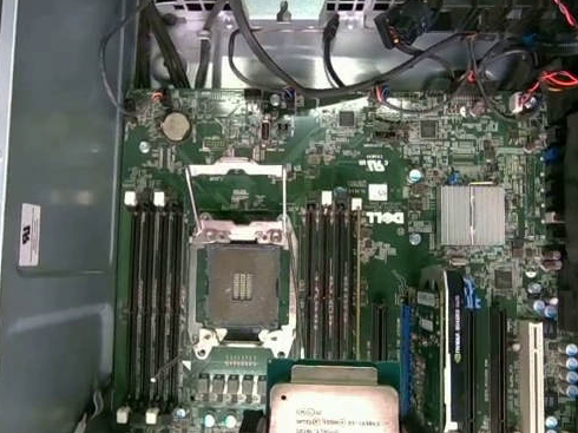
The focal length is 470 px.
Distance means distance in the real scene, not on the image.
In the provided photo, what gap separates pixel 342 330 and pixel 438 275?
8.4 centimetres

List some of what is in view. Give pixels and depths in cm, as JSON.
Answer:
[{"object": "cpu cover", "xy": [238, 189], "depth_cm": 33.5}]

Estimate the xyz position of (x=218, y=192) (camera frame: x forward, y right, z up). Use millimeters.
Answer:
(335, -50, 17)

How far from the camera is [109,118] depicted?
31.8 cm

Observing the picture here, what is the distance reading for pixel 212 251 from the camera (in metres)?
0.327

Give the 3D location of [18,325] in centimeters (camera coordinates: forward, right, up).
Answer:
(21.2, -12.7, -5.1)

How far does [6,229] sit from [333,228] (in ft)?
0.657

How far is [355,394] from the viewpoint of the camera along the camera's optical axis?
0.481 feet

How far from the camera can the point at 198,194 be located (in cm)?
33.5

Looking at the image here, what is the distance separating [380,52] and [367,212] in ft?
0.409

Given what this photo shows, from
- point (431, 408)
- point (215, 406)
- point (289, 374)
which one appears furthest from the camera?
point (215, 406)

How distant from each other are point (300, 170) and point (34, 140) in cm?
17.4

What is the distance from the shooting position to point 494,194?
327 mm

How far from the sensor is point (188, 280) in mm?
328

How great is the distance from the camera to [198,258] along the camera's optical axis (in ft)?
1.079

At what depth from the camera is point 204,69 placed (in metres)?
0.359

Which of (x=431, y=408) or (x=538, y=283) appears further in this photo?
(x=538, y=283)

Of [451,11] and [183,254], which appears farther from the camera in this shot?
[183,254]
